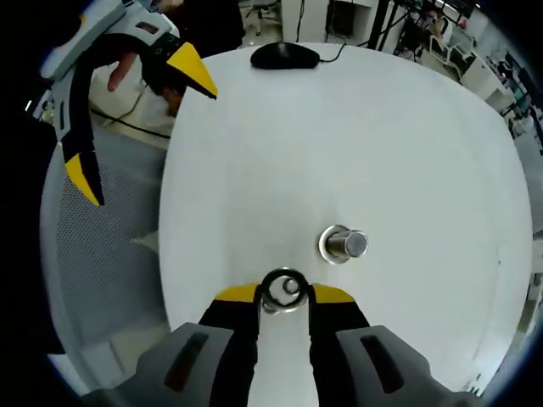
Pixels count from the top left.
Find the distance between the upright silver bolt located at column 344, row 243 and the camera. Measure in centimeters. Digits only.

10.7

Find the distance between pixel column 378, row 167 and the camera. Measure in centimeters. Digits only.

18.2

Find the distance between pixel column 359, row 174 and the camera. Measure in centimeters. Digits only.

18.2

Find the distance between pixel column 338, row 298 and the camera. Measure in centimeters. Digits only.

8.3

